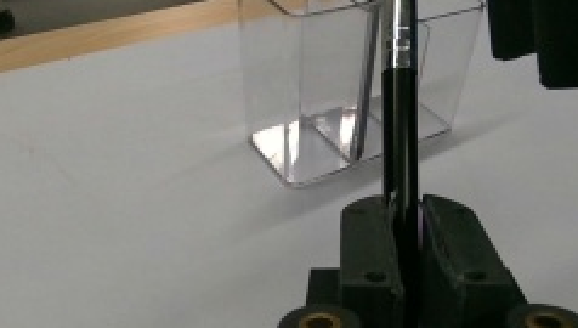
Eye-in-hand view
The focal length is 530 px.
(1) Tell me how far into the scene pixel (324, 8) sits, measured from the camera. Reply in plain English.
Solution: The camera is separated from pixel (324, 8) by 30.5 cm.
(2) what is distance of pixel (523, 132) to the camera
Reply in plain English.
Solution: Measured from the camera, pixel (523, 132) is 34.7 cm away.
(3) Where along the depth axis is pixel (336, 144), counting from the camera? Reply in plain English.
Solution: Pixel (336, 144) has a depth from the camera of 29.7 cm.
